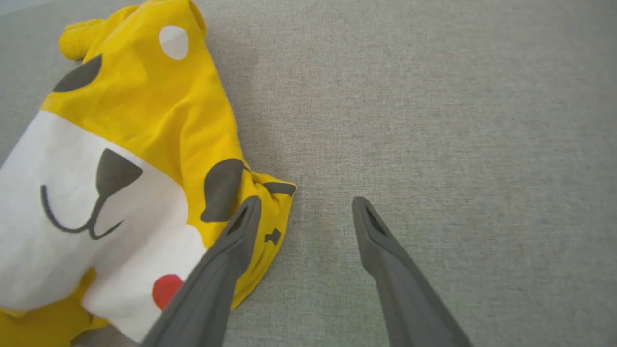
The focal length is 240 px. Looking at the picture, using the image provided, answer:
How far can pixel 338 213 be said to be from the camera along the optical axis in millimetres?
145

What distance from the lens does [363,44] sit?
193mm

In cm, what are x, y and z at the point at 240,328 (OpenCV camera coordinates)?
(-3.8, 8.7, 13.2)

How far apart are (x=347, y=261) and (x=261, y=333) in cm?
6.2

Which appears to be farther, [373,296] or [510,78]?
[510,78]

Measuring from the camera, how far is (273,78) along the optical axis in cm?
18.5

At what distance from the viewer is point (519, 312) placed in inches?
4.74

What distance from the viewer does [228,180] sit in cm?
11.4

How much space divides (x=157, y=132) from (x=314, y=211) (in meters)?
0.09

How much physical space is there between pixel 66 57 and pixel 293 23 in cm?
23.5

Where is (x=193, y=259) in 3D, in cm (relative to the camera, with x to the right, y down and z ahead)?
(-5.1, 3.8, 10.6)

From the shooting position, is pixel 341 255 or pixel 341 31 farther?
pixel 341 31

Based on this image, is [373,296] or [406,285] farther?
[373,296]

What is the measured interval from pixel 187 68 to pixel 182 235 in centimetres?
9.1

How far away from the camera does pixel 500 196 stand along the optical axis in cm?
13.8

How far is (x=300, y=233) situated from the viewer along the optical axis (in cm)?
14.4

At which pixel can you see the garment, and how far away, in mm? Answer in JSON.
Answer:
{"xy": [145, 121], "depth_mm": 117}

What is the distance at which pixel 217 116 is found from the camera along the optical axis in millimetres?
129
